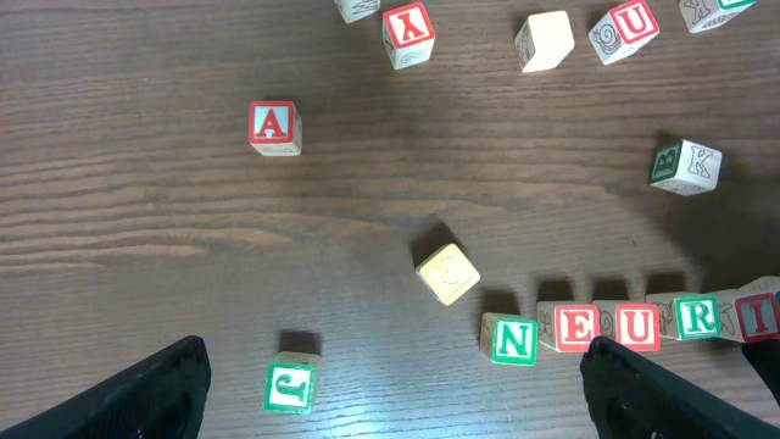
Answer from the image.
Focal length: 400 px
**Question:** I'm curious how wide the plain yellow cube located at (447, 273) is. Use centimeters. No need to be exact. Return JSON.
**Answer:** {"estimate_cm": 3}

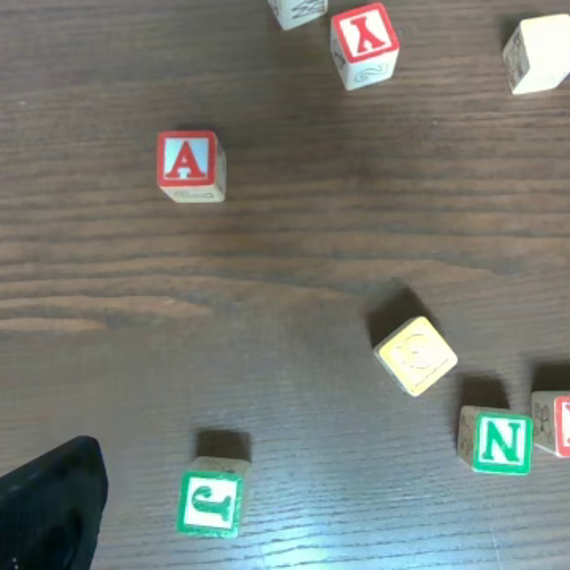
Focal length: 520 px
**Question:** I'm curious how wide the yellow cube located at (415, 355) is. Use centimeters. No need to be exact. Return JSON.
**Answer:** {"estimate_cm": 3}

